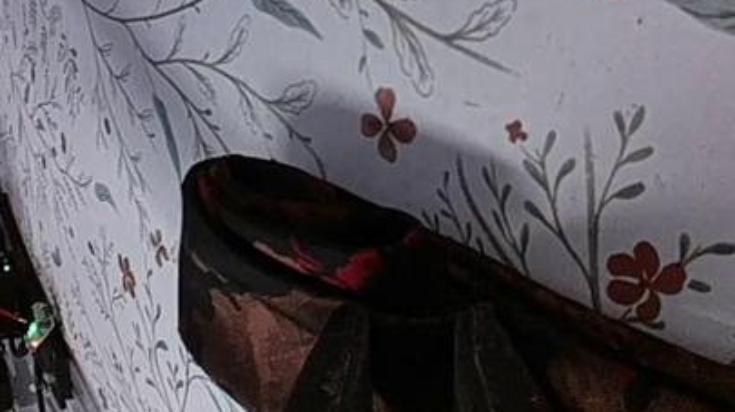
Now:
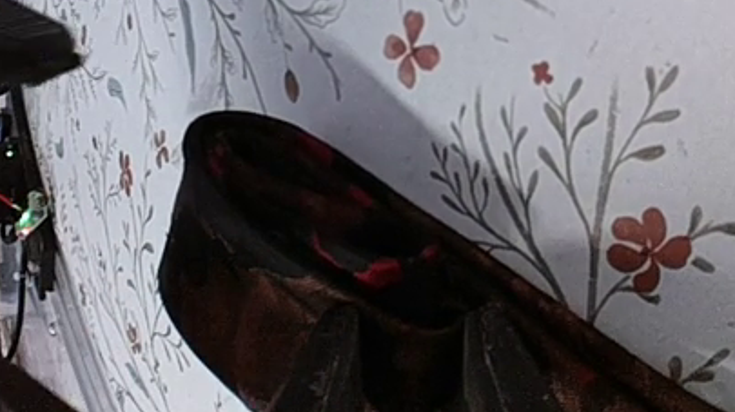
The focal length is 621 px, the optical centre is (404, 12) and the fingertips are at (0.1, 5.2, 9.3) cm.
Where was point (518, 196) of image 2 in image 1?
[512, 250]
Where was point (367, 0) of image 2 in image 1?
[337, 83]
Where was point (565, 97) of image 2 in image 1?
[541, 151]
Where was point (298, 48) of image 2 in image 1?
[278, 136]
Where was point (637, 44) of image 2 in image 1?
[602, 91]
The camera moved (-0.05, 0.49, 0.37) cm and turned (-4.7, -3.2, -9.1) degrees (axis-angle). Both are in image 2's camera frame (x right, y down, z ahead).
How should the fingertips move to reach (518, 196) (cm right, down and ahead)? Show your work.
In image 1: (512, 250)
Lens distortion: too large to triangulate
Depth by eye ≈ 9.8 cm
Right of the camera = (x − centre x) × depth ÷ focal length = (518 − 404) × 9.8 ÷ 621 = 1.8 cm
Down from the camera = (y − centre y) × depth ÷ focal length = (196 − 12) × 9.8 ÷ 621 = 2.9 cm
From the fingertips = (right, down, depth) − fingertips = (1.8, 2.9, 9.8) − (0.1, 5.2, 9.3) = (1.7, -2.3, 0.5) cm
Between the fingers? maybe
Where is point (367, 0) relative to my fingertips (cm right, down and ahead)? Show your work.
In image 1: (337, 83)
Lens distortion: small
Without the rotation = (337, 83) rotated by (4.7, 3.2, 9.1) degrees = (366, 23)
Shift in y = 23 − 0 = 23 px
Pixels from centre = 23 − 12 = 11 px
Depth = (focal length × move down − pixels from centre × move ahead) ÷ shift = (621 × 0.49 − 11 × 0.37) ÷ 23 = (304.29 − 4.07) ÷ 23 = 300.22 ÷ 23 = 13.1 cm
Right of the camera = (x − centre x) × depth ÷ focal length = (367 − 404) × 13.1 ÷ 621 = -0.8 cm
Down from the camera = (y − centre y) × depth ÷ focal length = (0 − 12) × 13.1 ÷ 621 = -0.3 cm
From the fingertips = (right, down, depth) − fingertips = (-0.8, -0.3, 13.1) − (0.1, 5.2, 9.3) = (-0.9, -5.5, 3.8) cm
Between the fingers? no
